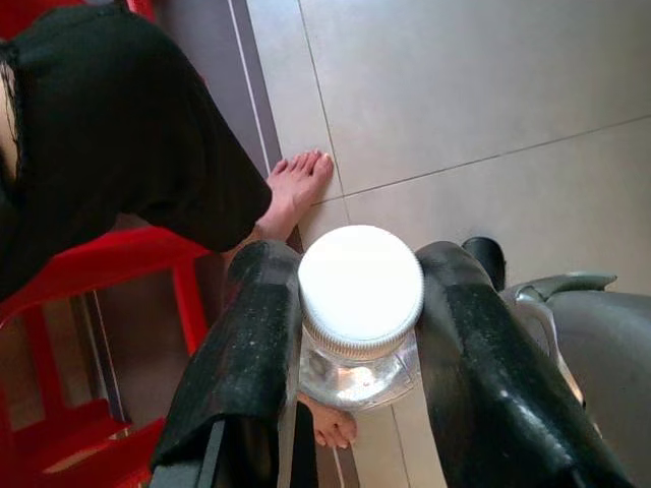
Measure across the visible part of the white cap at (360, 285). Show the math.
True size: about 3.0 cm
Edges: (360, 226), (360, 359)
Size in pixels = 359 - 226 = 133 px
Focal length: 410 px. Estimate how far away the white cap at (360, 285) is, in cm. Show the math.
Depth = focal length * true size / size in pixels = 410 * 3.0 / 133 = 9.2 cm
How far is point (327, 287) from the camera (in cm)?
8.5
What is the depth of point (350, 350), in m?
0.082
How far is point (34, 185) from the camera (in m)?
0.230
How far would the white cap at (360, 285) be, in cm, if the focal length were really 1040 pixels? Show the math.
Depth = focal length * true size / size in pixels = 1040 * 3.0 / 133 = 23.5 cm
